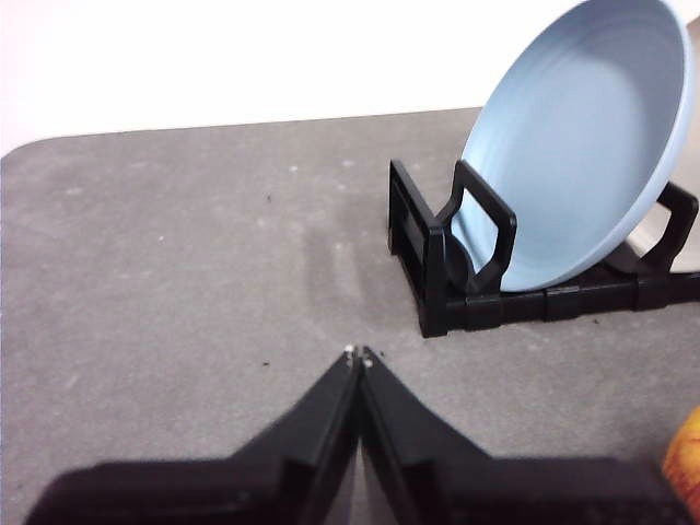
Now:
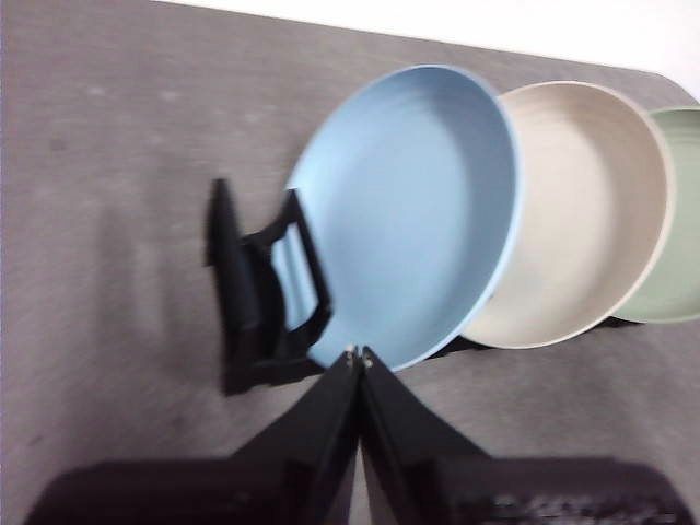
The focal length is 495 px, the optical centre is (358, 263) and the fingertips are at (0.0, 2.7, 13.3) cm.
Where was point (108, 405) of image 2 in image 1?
[322, 341]
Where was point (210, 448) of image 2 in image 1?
[414, 374]
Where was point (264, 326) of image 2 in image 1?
[451, 282]
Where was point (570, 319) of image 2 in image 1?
out of view
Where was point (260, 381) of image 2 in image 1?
[455, 327]
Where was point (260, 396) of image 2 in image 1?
[458, 338]
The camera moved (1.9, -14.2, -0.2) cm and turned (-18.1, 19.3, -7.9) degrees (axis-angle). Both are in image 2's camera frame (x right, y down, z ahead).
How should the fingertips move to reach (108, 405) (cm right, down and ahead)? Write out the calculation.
Match in image 1: (322, 341)
Lens distortion: small
Without the rotation = (322, 341) rotated by (18.1, -19.3, 7.9) degrees = (142, 163)
Shift in y = 163 - 405 = -242 px
Pixels from centre = 163 - 263 = -100 px
Depth = (focal length * move down - pixels from centre * move ahead) / shift = (495 * (-14.2) - (-100) * (-0.2)) / (-242) = (-7029 - 20) / (-242) = -7049 / (-242) = 29.1 cm
Right of the camera ≈ -14.5 cm
Down from the camera ≈ 8.3 cm
Offset = (right, down, depth) - fingertips = (-14.5, 8.3, 29.1) - (0.0, 2.7, 13.3) = (-14.5, 5.6, 15.8) cm
Is that point where the fingertips would close? no
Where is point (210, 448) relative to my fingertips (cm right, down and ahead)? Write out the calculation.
Match in image 1: (414, 374)
Lens distortion: small
Without the rotation = (414, 374) rotated by (18.1, -19.3, 7.9) degrees = (240, 210)
Shift in y = 210 - 448 = -238 px
Pixels from centre = 210 - 263 = -53 px
Depth = (focal length * move down - pixels from centre * move ahead) / shift = (495 * (-14.2) - (-53) * (-0.2)) / (-238) = (-7029 - 10.6) / (-238) = -7039.6 / (-238) = 29.6 cm
Right of the camera = (x - centre x) * depth / focal length = (210 - 358) * 29.6 / 495 = -8.9 cm
Down from the camera = (y - centre y) * depth / focal length = (448 - 263) * 29.6 / 495 = 11.1 cm
Offset = (right, down, depth) - fingertips = (-8.9, 11.1, 29.6) - (0.0, 2.7, 13.3) = (-8.9, 8.4, 16.3) cm
Is that point where the fingertips would close? no
